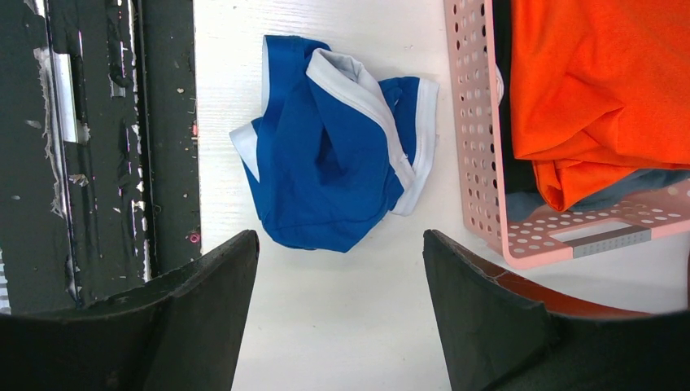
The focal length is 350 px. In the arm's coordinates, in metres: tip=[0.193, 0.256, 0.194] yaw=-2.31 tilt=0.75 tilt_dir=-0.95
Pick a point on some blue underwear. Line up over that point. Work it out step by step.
Blue underwear: at (326, 171)
Going straight down, the gripper lands at: (309, 192)
Offset right in the picture ≈ 0.013 m
Offset up in the picture ≈ 0.016 m
Picture right, in the arm's axes = (cos(yaw), sin(yaw)) = (cos(-2.31), sin(-2.31)) = (-0.674, -0.739)
Picture up, in the arm's axes = (-sin(yaw), cos(yaw)) = (0.739, -0.674)
Move = offset right · picture right + offset up · picture up = 0.013 · (-0.674, -0.739) + 0.016 · (0.739, -0.674) = (0.003, -0.020) m
New position = tip + move = (0.193, 0.256) + (0.003, -0.020) = (0.196, 0.236) m
Distance to move = √(0.003² + (-0.020)²) = 0.02022 m
Lined up before the move (within 0.02 m)? 0.02022 ≥ 0.02, so no
